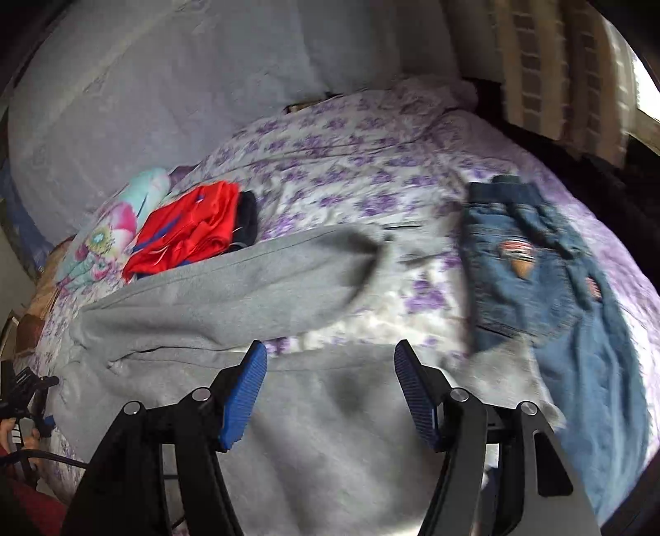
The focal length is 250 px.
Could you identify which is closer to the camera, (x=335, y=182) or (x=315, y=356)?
(x=315, y=356)

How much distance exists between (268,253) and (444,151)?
16.06 inches

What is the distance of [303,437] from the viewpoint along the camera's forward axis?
17.4cm

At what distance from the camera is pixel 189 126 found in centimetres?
60.6

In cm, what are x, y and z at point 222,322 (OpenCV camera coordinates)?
(-12.2, 4.6, 26.3)

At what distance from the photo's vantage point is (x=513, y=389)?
0.132 m

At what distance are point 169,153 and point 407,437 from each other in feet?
3.181

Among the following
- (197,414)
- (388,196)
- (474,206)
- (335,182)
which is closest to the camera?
(197,414)

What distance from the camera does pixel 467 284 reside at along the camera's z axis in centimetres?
22.6

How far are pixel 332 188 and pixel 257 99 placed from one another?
1.370 feet

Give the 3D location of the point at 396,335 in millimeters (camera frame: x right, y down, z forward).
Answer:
(58, 49, 218)

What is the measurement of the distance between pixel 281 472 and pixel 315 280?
200 millimetres

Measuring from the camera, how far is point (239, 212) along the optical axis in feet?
1.285

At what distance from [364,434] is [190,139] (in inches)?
35.11

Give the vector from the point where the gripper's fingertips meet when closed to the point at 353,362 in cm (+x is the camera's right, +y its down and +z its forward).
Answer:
(1.8, 3.4, 8.1)

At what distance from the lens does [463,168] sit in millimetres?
368

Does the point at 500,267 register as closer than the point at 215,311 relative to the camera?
Yes

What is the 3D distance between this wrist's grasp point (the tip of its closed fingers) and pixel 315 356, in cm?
10.2

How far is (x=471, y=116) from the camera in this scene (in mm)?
442

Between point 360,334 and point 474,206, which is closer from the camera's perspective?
point 360,334

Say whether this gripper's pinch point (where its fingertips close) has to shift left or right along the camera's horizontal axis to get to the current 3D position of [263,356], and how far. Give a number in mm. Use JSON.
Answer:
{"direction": "left", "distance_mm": 34}

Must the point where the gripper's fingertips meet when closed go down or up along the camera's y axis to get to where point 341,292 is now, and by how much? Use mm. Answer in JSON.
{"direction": "up", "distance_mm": 25}

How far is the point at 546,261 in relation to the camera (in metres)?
0.194

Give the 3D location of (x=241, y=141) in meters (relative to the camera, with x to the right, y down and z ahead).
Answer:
(-0.251, -0.388, 0.600)

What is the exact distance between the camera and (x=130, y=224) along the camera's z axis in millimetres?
528

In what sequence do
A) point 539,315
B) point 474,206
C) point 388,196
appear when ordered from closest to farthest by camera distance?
point 539,315, point 474,206, point 388,196

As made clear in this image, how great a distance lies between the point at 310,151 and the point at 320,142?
0.124 ft
